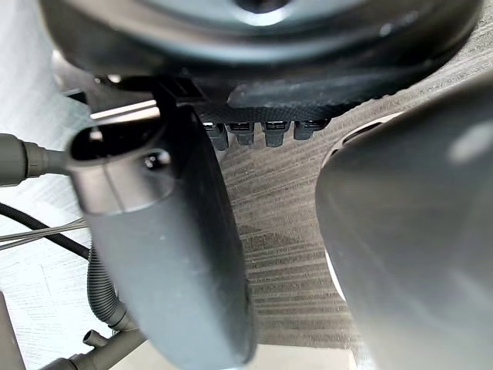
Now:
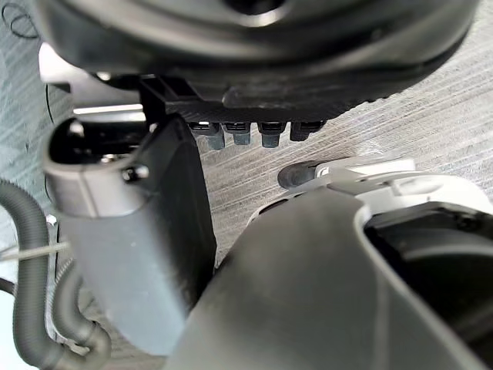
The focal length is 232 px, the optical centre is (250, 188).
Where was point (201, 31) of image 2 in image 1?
moved
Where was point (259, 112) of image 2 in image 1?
on the gripper
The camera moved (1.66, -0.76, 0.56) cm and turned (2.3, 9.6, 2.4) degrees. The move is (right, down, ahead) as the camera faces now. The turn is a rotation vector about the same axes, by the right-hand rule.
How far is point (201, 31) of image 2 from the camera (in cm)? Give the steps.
In image 1: it moved, so can't triangulate
Depth ≈ 4.2 cm
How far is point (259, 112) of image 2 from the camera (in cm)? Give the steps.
In image 1: it moves with the camera, so can't triangulate
Depth ≈ 8.0 cm
